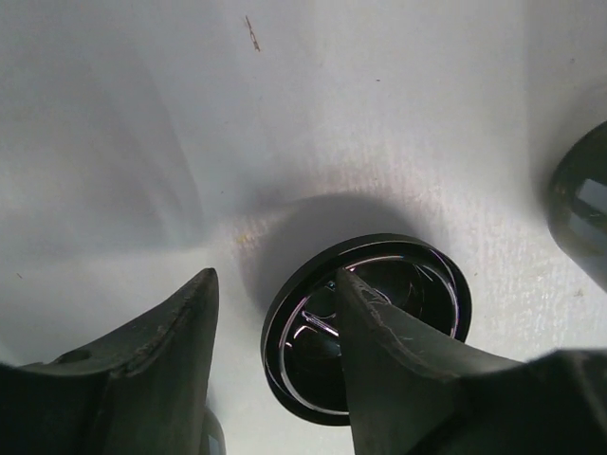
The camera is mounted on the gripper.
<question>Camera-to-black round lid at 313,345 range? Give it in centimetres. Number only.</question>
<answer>17</answer>
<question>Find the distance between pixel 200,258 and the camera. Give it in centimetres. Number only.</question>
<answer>16</answer>
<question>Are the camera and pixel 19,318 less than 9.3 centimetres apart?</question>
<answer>no</answer>
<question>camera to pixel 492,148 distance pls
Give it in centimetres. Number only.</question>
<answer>16</answer>
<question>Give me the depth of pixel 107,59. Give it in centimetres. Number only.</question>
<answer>13</answer>
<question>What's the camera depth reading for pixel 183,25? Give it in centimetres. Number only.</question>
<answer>13</answer>
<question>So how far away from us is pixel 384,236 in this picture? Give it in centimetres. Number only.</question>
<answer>16</answer>
